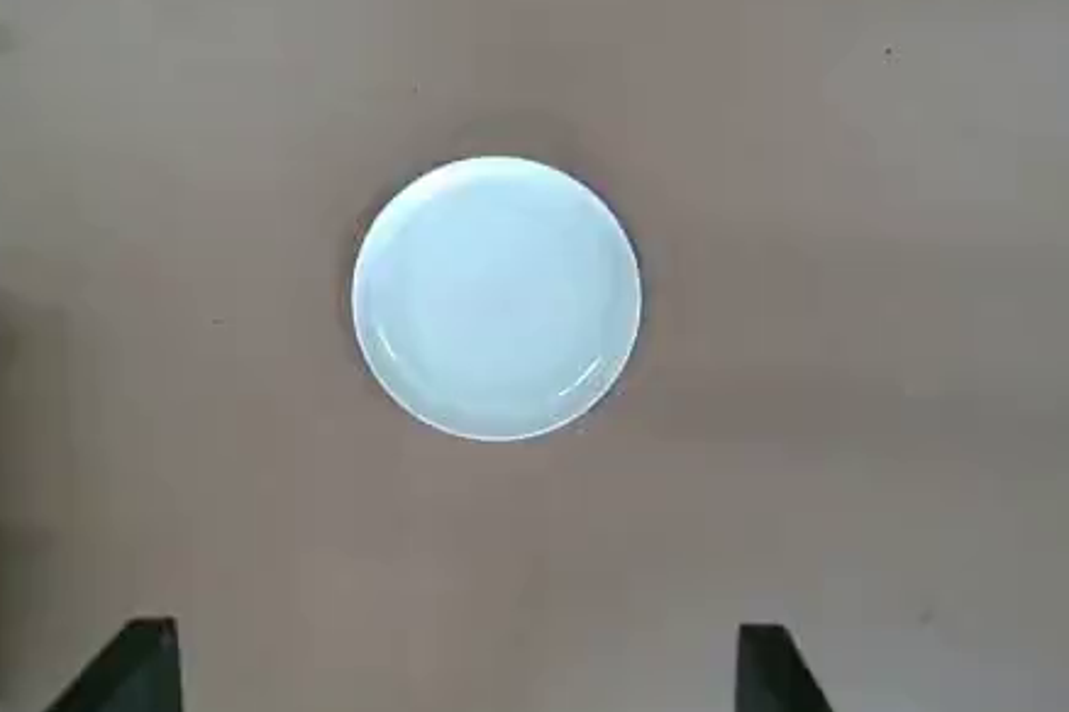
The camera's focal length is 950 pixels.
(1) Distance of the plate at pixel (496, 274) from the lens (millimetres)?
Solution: 616 mm.
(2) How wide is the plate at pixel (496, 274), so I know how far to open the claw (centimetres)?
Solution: 18.6 cm.
